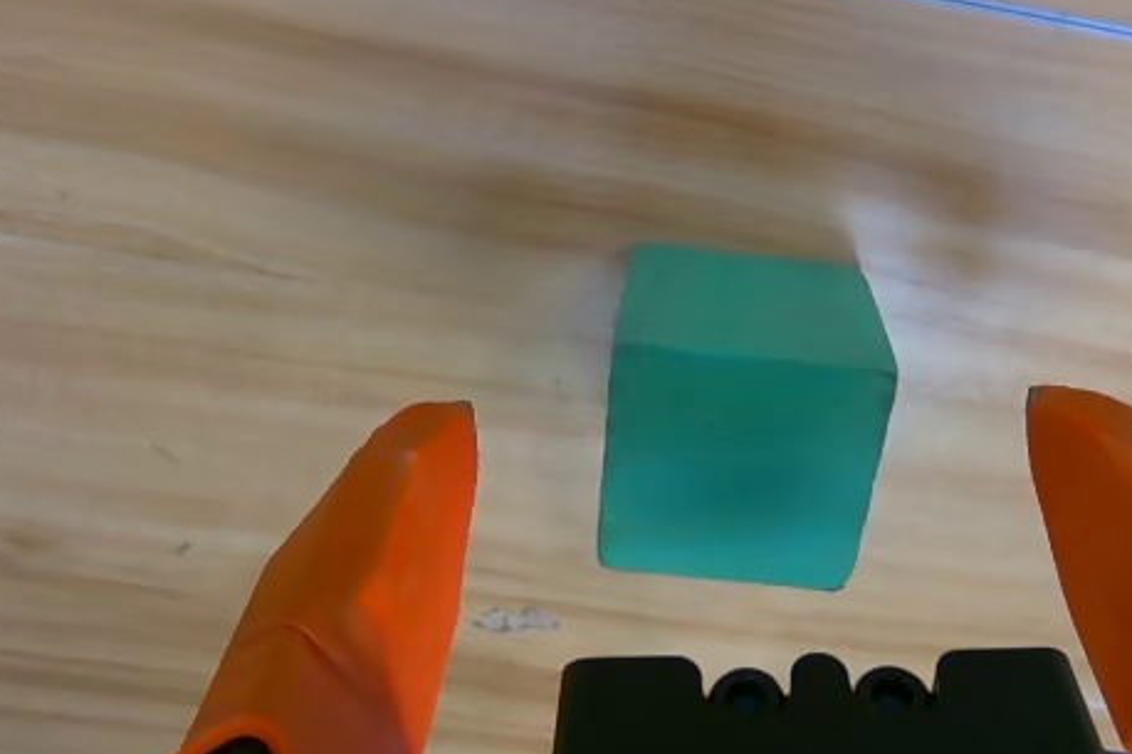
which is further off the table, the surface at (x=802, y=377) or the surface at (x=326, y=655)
surface at (x=326, y=655)
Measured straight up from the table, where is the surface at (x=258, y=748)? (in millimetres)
103
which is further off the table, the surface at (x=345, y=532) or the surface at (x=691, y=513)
surface at (x=345, y=532)
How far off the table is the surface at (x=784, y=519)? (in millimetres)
41
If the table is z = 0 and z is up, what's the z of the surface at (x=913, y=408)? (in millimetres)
0
